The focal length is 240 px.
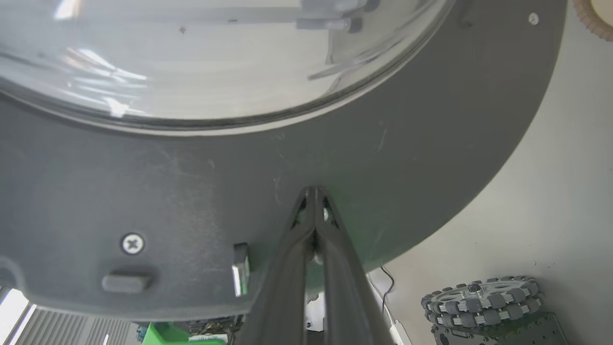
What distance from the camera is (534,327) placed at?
0.616 meters

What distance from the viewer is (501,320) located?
61.0cm

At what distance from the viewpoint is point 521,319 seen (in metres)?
0.610
